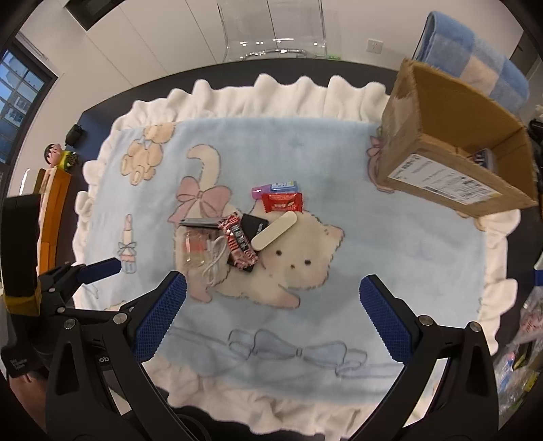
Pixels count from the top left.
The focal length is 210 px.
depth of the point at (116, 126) 36.4cm
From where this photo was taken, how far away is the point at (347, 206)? 25.4cm
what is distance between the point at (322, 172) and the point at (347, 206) 5.7cm
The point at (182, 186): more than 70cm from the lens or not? No
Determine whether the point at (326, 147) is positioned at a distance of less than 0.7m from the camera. Yes
